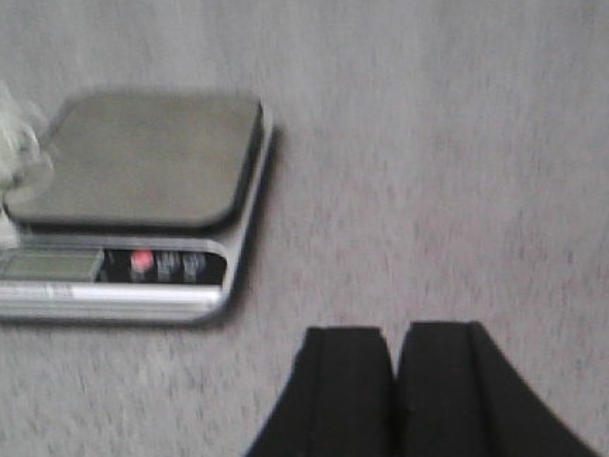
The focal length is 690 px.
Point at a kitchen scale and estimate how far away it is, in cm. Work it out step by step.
Position in the image: (127, 233)
Opposite edges: (2, 205), (253, 210)
Apparent span = sqrt((253 - 2)**2 + (210 - 205)**2) = 251 px
Physical span ~ 14.3 cm
Distance = focal length * physical span / apparent span = 690 * 14.3 / 251 = 39.3 cm
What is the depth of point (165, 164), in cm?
44.0
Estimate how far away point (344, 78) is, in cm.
59.2
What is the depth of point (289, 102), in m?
0.56
